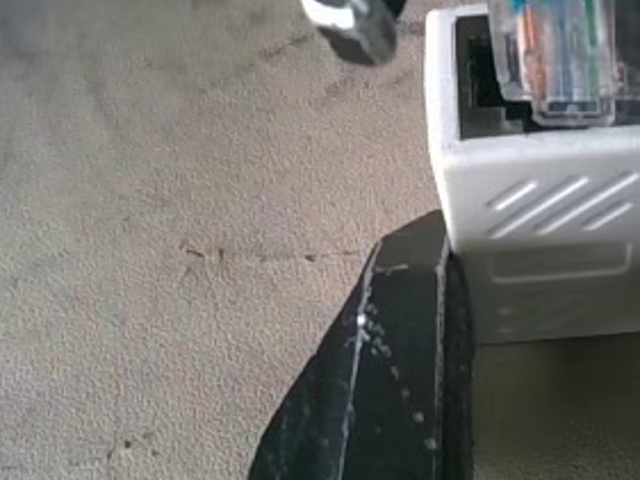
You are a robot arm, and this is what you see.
Operator: is the white coupler at column 554, row 208 closer than 20 centimeters to the camera
Yes or no?
Robot: Yes.
Operator: What is the depth value of pixel column 162, row 342?
Robot: About 10.7 centimeters.
Operator: Pixel column 14, row 194 is how far from the camera?
Robot: About 12.3 centimeters.
Operator: Distance of pixel column 420, row 235 from the lens?
Robot: About 8.5 centimeters.
Operator: What is the Euclidean distance between pixel column 14, row 194 and the white coupler at column 554, row 208?
Robot: About 7.5 centimeters.
Operator: Pixel column 242, row 151 to pixel column 101, row 144, how far?
Robot: About 1.9 centimeters.
